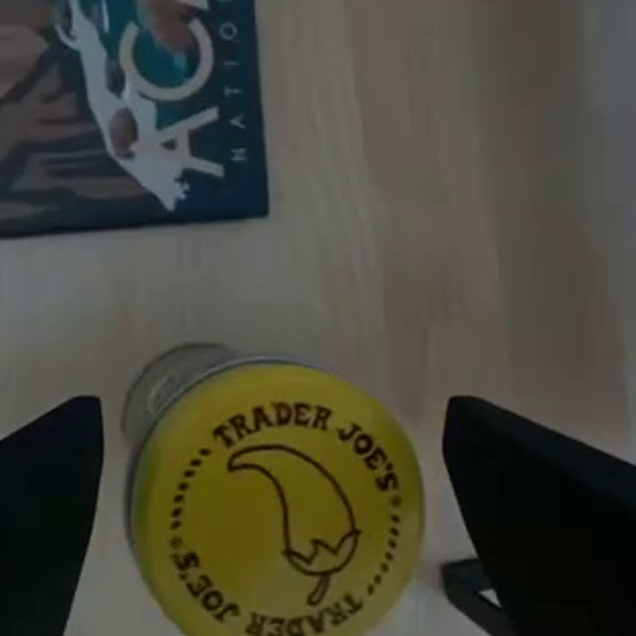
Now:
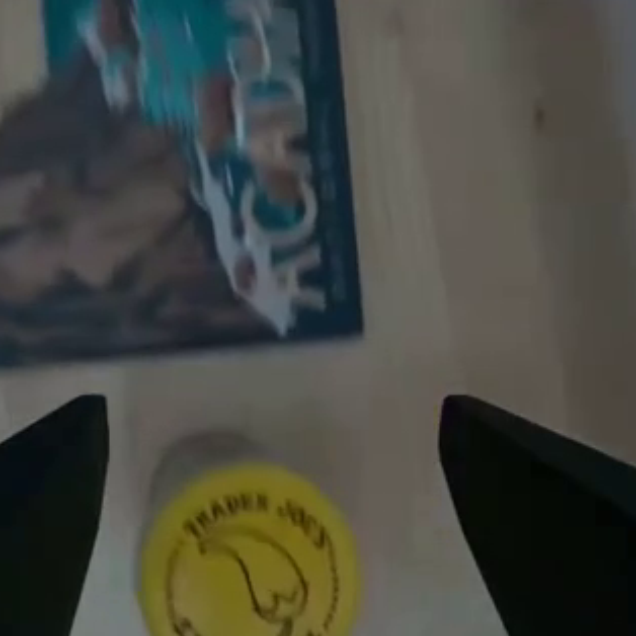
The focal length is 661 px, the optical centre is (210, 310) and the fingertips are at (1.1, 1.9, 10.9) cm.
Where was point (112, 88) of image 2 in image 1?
out of view
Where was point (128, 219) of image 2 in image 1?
out of view
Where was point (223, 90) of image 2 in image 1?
out of view
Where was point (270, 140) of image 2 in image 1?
out of view
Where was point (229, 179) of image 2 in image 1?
[105, 16]
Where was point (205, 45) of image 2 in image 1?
out of view
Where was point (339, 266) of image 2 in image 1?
[240, 128]
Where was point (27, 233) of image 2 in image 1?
out of view
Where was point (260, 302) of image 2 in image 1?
[142, 171]
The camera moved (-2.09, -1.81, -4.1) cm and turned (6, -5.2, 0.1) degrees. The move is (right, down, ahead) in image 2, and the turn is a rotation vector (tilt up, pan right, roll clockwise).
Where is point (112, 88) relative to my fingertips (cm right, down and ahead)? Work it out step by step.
Same point in image 1: out of view, so can't triangulate
Depth by eye ≈ 24.9 cm
Right of the camera = (x − centre x) × depth / focal length = (112 − 210) × 24.9 / 661 = -3.7 cm
Down from the camera = (y − centre y) × depth / focal length = (88 − 310) × 24.9 / 661 = -8.4 cm
From the fingertips = (right, down, depth) − fingertips = (-3.7, -8.4, 24.9) − (1.1, 1.9, 10.9) = (-4.8, -10.3, 14.0) cm
Between the fingers? no
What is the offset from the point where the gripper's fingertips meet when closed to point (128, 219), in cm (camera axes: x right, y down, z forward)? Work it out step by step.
Same point in image 1: out of view, so can't triangulate
Depth by eye ≈ 24.7 cm
Right of the camera = (x − centre x) × depth / focal length = (128 − 210) × 24.7 / 661 = -3.1 cm
Down from the camera = (y − centre y) × depth / focal length = (219 − 310) × 24.7 / 661 = -3.4 cm
From the fingertips = (right, down, depth) − fingertips = (-3.1, -3.4, 24.7) − (1.1, 1.9, 10.9) = (-4.2, -5.3, 13.8) cm
Between the fingers? no
